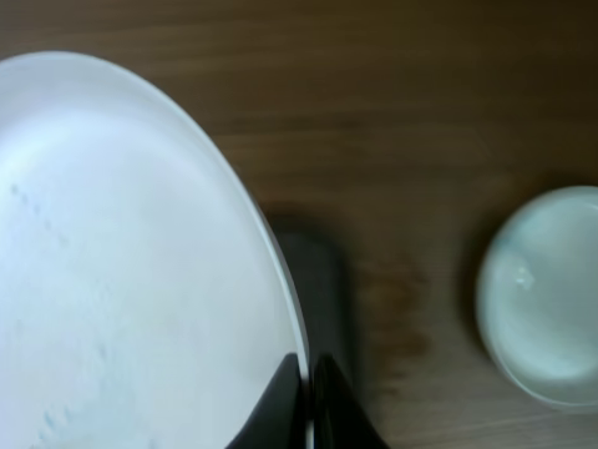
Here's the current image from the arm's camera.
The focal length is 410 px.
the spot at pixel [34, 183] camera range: 123 mm.
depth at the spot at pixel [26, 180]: 124 mm.
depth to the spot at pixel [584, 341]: 351 mm.
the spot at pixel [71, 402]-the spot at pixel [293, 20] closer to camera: The spot at pixel [71, 402].
